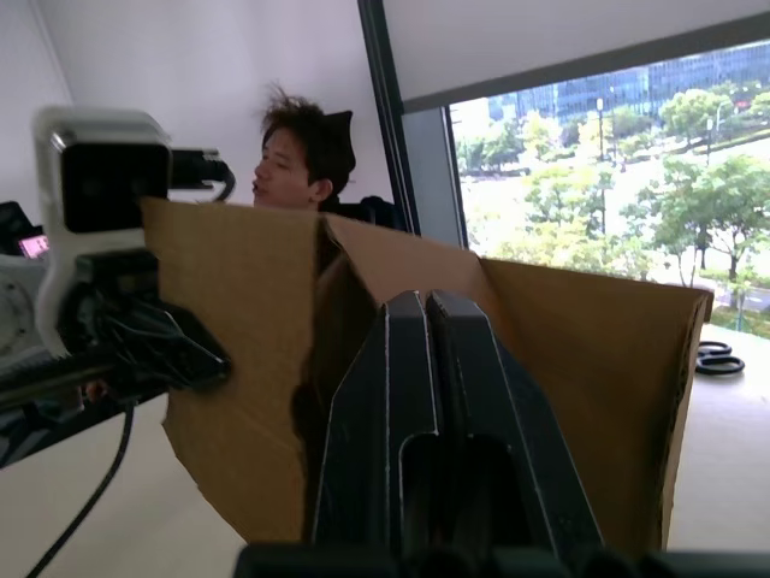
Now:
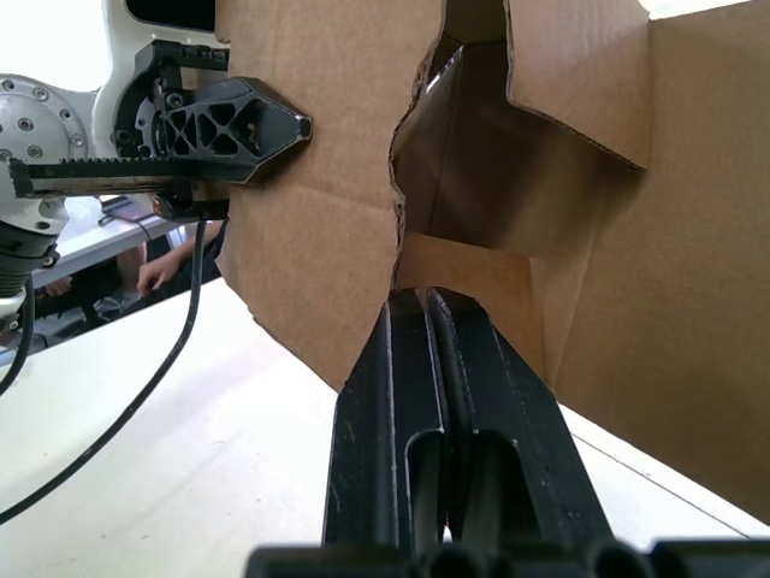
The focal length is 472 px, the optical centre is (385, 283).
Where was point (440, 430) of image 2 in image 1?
on the gripper
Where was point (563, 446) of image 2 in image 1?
on the gripper
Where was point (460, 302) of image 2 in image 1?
on the gripper
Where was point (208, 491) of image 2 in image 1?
out of view
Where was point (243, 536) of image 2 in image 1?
out of view
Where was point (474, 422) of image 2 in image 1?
on the gripper
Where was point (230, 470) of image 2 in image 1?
out of view
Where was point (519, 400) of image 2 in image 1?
on the gripper
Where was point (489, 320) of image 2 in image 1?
on the gripper
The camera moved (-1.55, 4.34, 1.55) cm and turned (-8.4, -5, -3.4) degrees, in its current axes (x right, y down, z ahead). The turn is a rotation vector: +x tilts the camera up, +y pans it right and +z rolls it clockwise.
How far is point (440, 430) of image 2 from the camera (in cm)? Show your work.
Same point in image 1: it moves with the camera, so can't triangulate
Depth ≈ 6.0 cm
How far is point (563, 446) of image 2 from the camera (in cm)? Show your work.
Same point in image 1: it moves with the camera, so can't triangulate
Depth ≈ 6.0 cm
